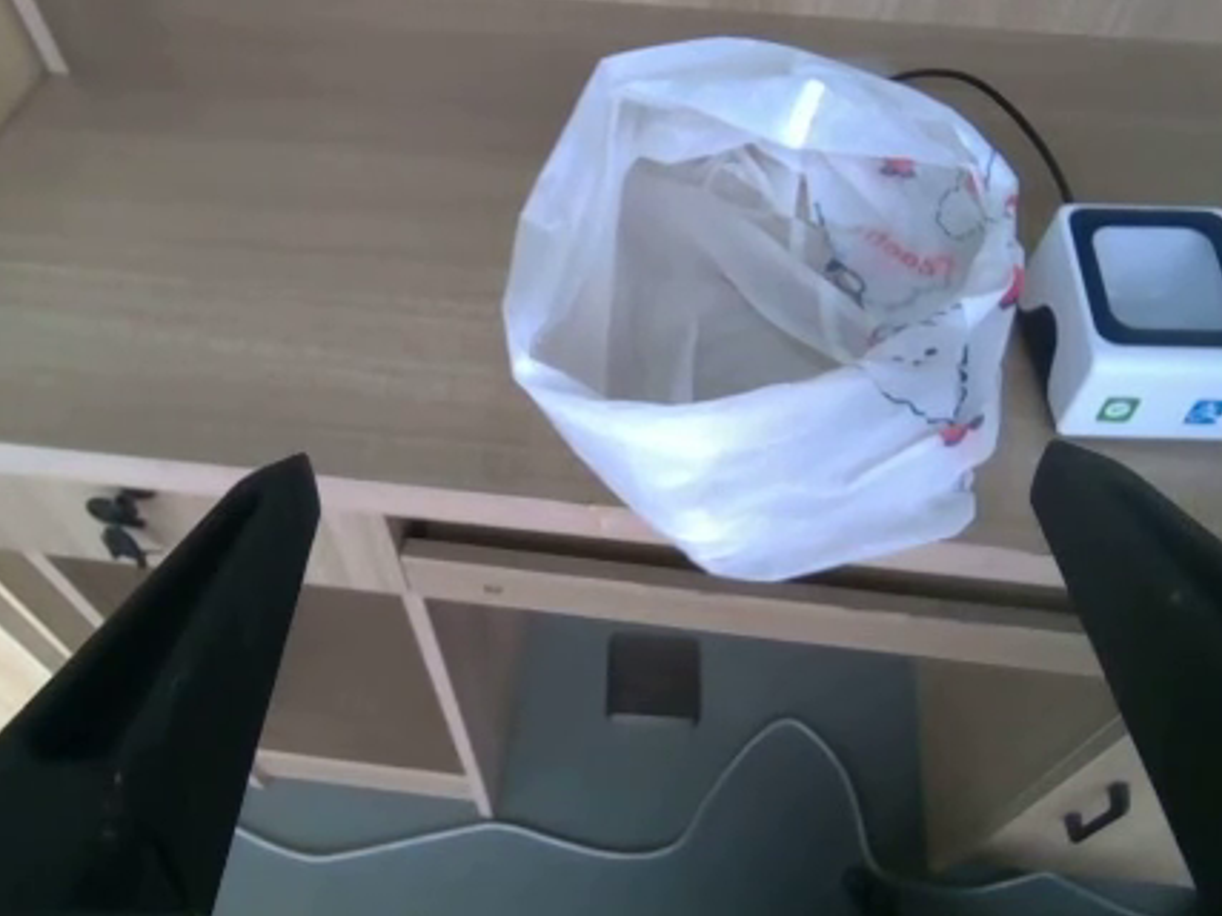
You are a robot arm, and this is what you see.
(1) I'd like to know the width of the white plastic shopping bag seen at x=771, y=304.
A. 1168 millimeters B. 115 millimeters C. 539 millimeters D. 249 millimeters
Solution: D
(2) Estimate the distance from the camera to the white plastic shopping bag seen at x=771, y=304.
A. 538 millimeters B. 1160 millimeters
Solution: A
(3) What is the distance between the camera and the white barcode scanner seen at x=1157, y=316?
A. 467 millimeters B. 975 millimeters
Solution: A
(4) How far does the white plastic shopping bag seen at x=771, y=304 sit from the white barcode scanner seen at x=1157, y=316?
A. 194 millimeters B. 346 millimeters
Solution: A
